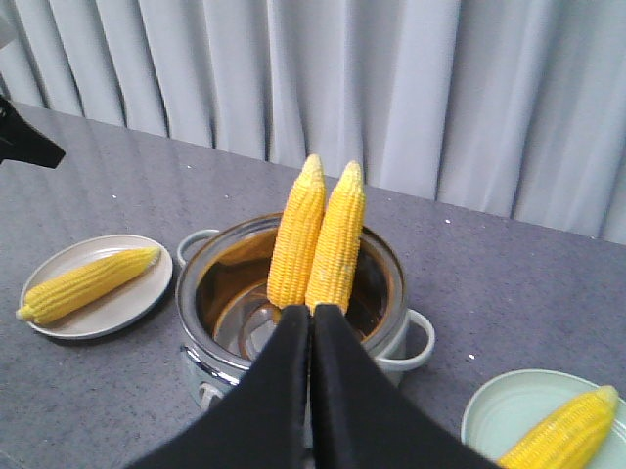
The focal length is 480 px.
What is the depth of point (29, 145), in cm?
45.9
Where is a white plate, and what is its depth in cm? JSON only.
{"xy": [129, 302], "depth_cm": 65.2}
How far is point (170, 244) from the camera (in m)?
0.761
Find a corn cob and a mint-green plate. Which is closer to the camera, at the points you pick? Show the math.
Corn cob: at (64, 293), depth ≈ 61.6 cm
Mint-green plate: at (510, 405), depth ≈ 51.3 cm
Comparison: 51.3 < 61.6
Closer: mint-green plate
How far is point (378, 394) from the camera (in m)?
0.074
